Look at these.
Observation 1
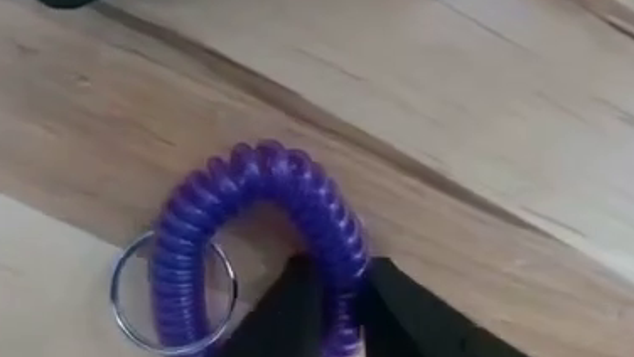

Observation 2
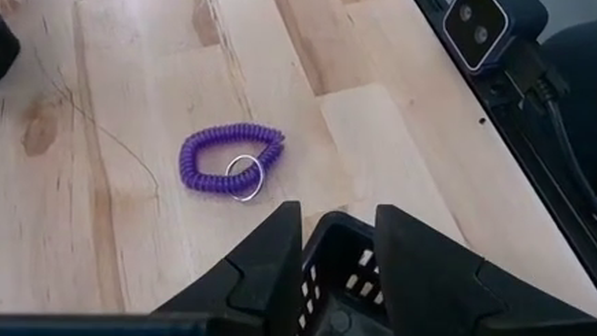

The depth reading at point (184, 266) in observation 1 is 95 mm.
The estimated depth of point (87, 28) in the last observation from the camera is 282 mm.
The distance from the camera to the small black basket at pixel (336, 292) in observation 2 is 201 mm.
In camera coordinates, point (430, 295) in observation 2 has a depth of 74 mm.
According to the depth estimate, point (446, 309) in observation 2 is 68 mm from the camera.
